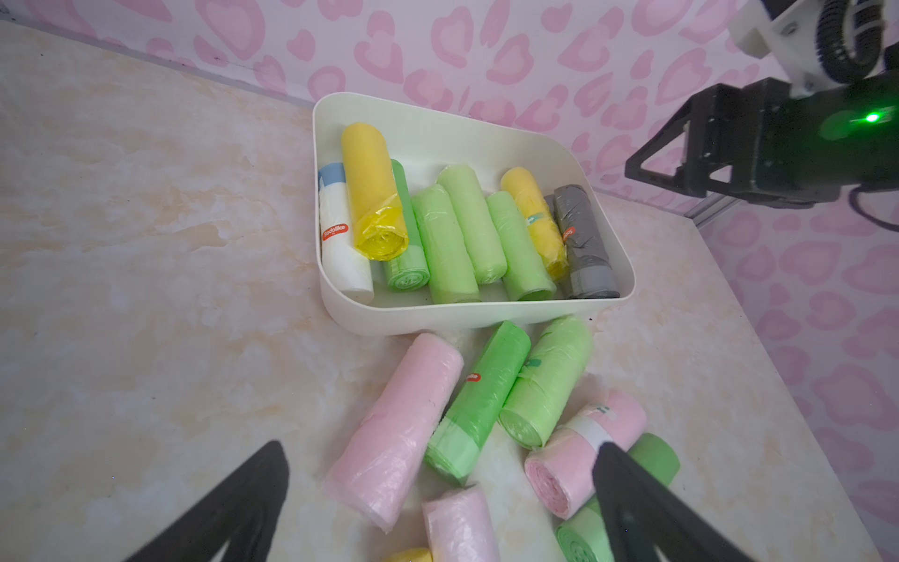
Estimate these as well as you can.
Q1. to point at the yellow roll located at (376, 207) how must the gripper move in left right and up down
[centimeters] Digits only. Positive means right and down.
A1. (-5.5, -1.8)

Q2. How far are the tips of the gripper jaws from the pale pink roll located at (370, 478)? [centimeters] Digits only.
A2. 14.9

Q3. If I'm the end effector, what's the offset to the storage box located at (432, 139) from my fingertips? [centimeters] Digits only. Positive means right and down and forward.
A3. (-1.0, -5.6, +38.9)

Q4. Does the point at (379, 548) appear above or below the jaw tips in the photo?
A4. below

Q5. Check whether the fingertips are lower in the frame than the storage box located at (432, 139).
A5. yes

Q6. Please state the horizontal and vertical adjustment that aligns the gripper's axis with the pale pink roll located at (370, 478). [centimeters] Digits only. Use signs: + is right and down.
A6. (-4.7, +12.2)

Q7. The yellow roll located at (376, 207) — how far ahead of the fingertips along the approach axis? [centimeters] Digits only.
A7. 20.6

